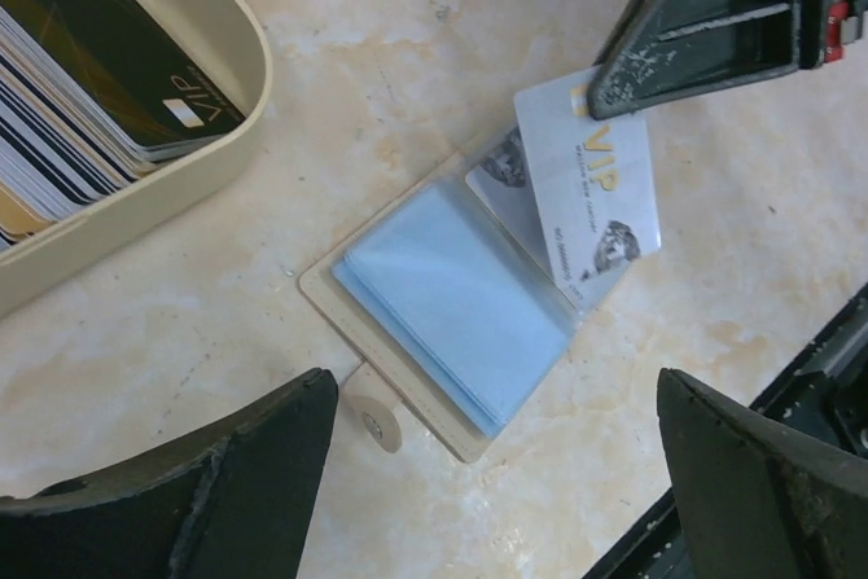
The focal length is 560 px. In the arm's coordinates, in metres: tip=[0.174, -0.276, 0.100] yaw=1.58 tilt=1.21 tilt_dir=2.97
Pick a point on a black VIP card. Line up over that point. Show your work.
Black VIP card: at (101, 38)
Where the gripper would land: (395, 417)
Offset right in the picture ≈ -0.114 m
Offset up in the picture ≈ 0.105 m
Picture right, in the arm's axes = (cos(yaw), sin(yaw)) = (cos(1.58), sin(1.58)) = (-0.009, 1.000)
Picture up, in the arm's axes = (-sin(yaw), cos(yaw)) = (-1.000, -0.009)
Move = offset right × picture right + offset up × picture up = -0.114 × (-0.009, 1.000) + 0.105 × (-1.000, -0.009) = (-0.104, -0.115) m
Goal = tip + move = (0.174, -0.276) + (-0.104, -0.115) = (0.070, -0.391) m
Distance to move = √((-0.104)² + (-0.115)²) = 0.155 m
Lined up before the move (within 0.02 m)? 0.155 ≥ 0.02, so no
